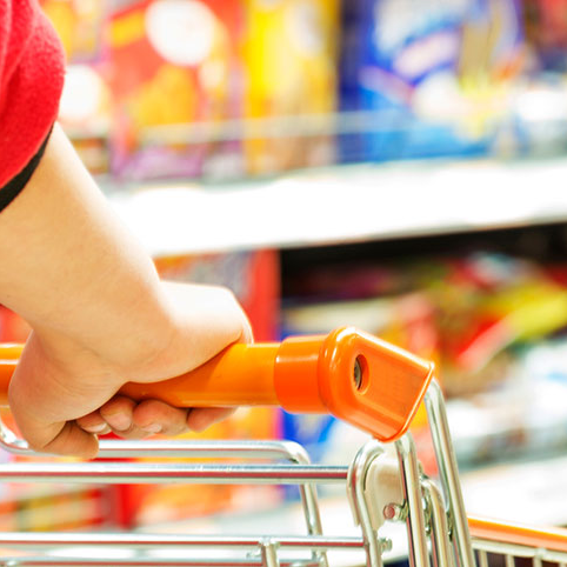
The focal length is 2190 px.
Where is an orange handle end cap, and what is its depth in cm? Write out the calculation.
Pixel: (353, 380)
Endpoints: (277, 364), (422, 397)
Apparent span = √((422 − 277)² + (397 − 364)²) = 149 px
True span ≈ 8.1 cm
Distance = focal length × true span / apparent span = 2190 × 8.1 / 149 = 119.1 cm
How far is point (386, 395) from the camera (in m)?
1.19
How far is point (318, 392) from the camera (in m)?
1.17
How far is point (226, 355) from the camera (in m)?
1.21
